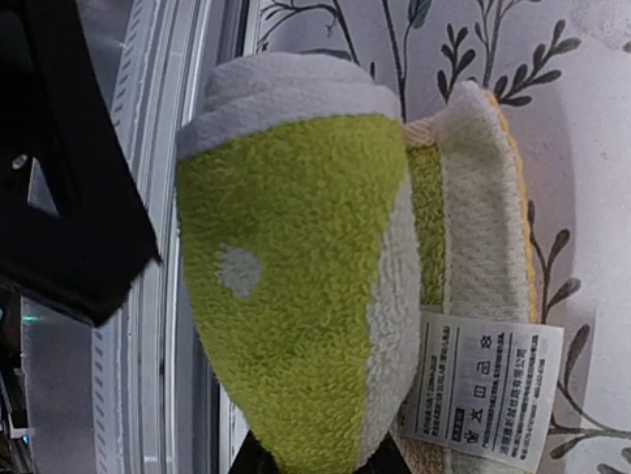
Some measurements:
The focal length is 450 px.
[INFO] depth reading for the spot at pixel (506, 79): 94 mm.
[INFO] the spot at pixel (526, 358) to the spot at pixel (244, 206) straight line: 64 mm.
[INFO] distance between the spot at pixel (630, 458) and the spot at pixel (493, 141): 75 mm.
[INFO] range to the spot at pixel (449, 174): 97 mm.
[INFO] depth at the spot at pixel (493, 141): 90 mm.
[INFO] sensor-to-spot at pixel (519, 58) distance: 91 mm.
